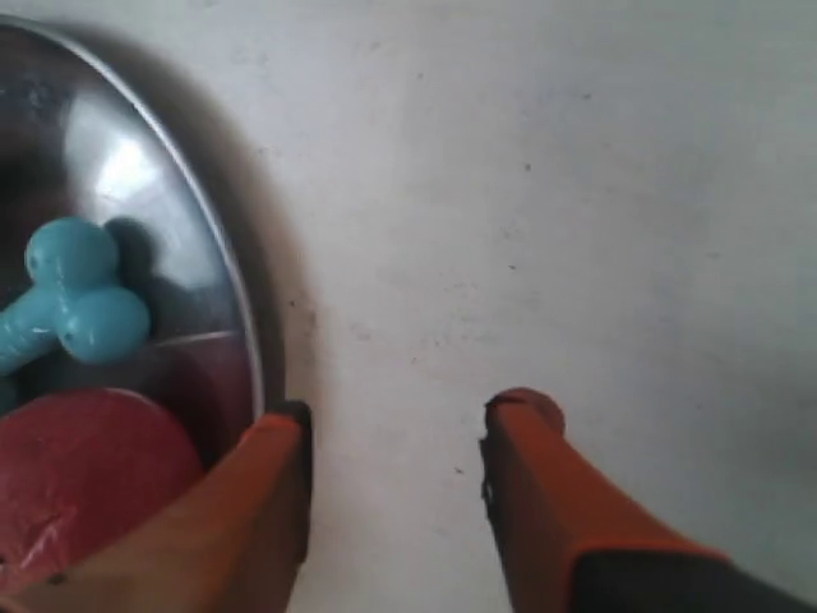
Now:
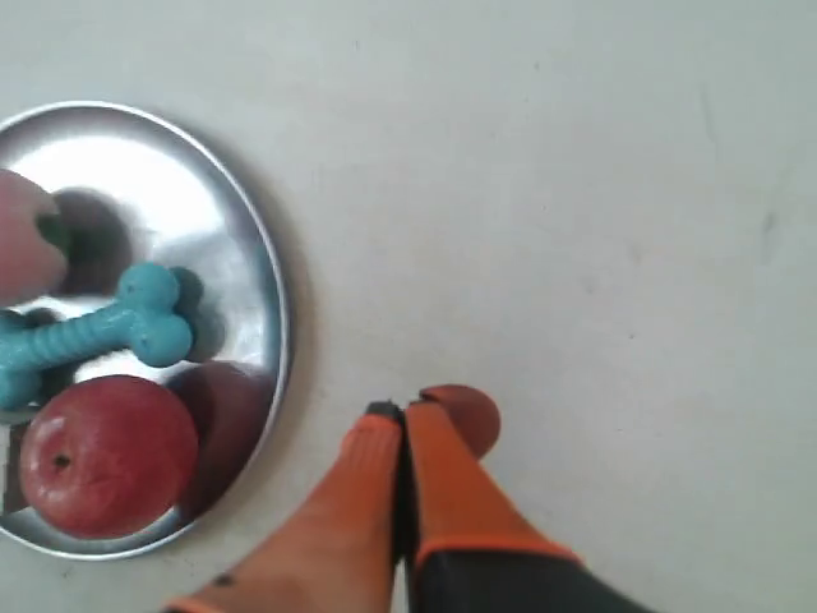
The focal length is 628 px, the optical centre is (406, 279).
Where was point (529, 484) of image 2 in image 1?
[554, 58]
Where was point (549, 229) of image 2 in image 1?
out of view
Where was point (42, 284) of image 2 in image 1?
out of view
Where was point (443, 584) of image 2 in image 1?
on the gripper
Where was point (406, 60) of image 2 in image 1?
out of view
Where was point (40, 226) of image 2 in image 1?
out of view
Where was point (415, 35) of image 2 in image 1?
out of view
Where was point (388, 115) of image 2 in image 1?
out of view
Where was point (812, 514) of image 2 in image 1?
out of view
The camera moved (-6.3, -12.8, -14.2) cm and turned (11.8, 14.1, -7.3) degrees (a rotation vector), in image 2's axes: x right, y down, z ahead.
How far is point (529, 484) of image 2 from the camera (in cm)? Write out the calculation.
Match in image 1: (554, 58)
Lens distortion: small
Without the rotation = (554, 58) rotated by (-11.8, -14.1, 7.3) degrees = (410, 209)
Parallax in y = 209 − 484 = -275 px
Pixels from centre = 209 − 279 = -70 px
Depth = (focal length × move down − pixels from centre × move ahead) ÷ parallax = (628 × (-12.8) − (-70) × (-14.2)) ÷ (-275) = (-8038.4 − 994) ÷ (-275) = -9032.4 ÷ (-275) = 32.8 cm
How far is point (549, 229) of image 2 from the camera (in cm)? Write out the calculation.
Match in image 1: out of view, so can't triangulate
Estimated depth ≈ 33.2 cm
